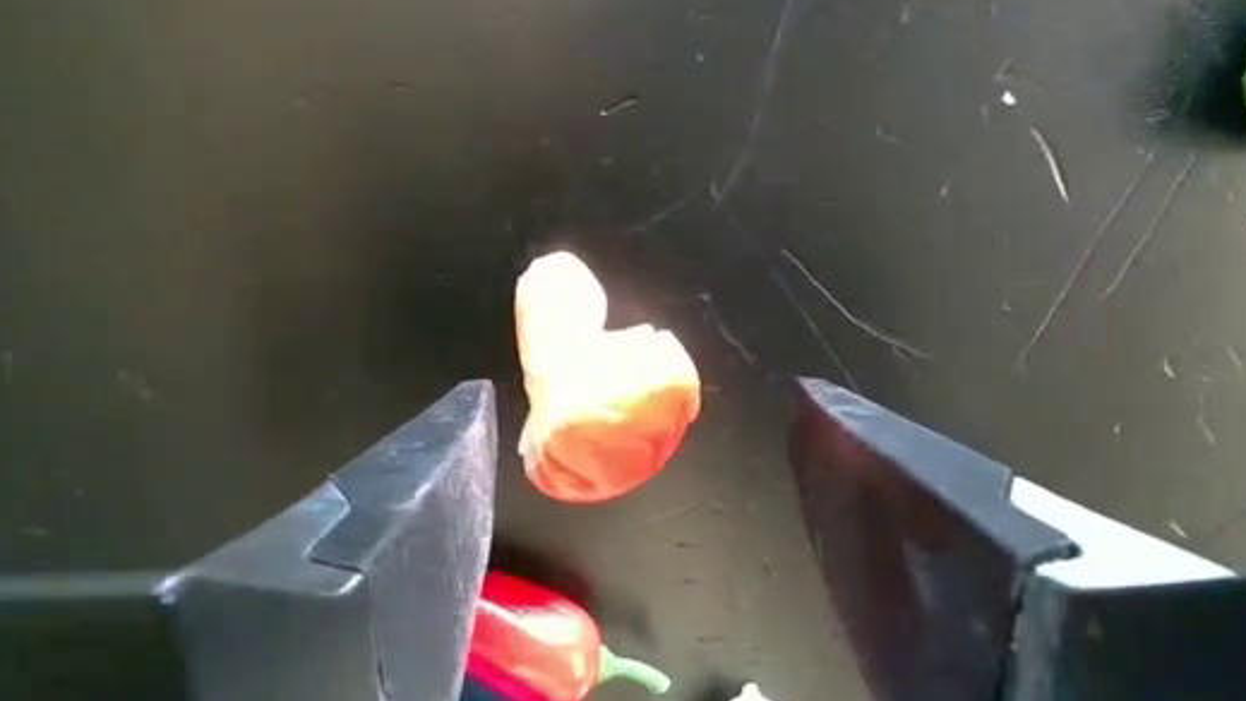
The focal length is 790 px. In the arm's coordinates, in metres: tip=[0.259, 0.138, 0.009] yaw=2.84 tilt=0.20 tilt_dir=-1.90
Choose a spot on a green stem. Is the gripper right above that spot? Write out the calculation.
Green stem: pixel (632, 670)
Going straight down, the gripper lands at: (654, 416)
Error right in the picture ≈ -0.002 m
Error up in the picture ≈ -0.052 m
Picture right, in the arm's axes = (cos(yaw), sin(yaw)) = (cos(2.84), sin(2.84)) = (-0.955, 0.297)
Picture up, in the arm's axes = (-sin(yaw), cos(yaw)) = (-0.297, -0.955)
Move = error right × picture right + error up × picture up = -0.002 × (-0.955, 0.297) + (-0.052) × (-0.297, -0.955) = (0.017, 0.049) m
Goal = tip + move = (0.259, 0.138) + (0.017, 0.049) = (0.276, 0.187) m
Distance to move = √(0.017² + 0.049²) = 0.052 m
Lined up (within 0.02 m)? 0.052 ≥ 0.02, so no
